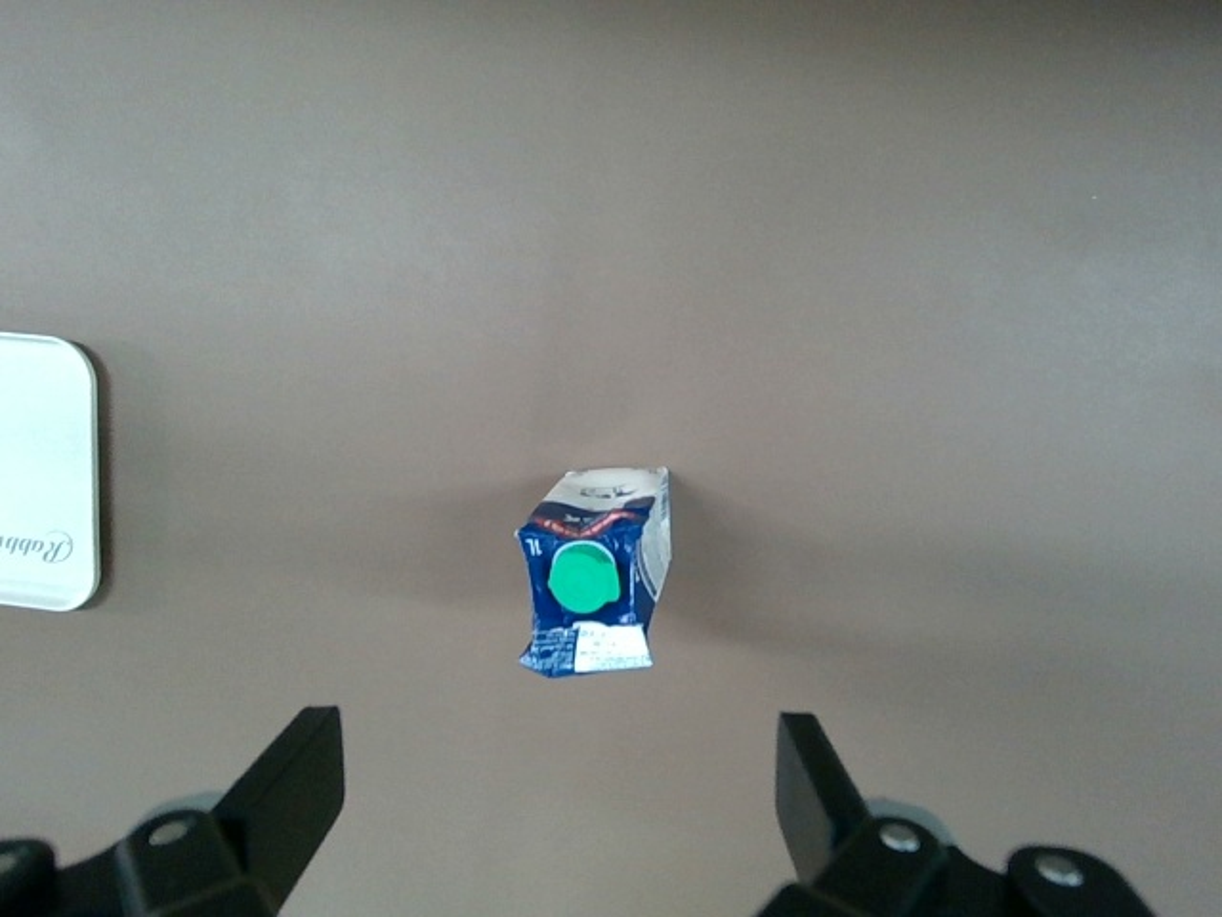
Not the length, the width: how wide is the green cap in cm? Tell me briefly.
Side to side, the width of the green cap is about 3.3 cm.
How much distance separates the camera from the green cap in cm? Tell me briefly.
From the lens, the green cap is about 35.1 cm away.
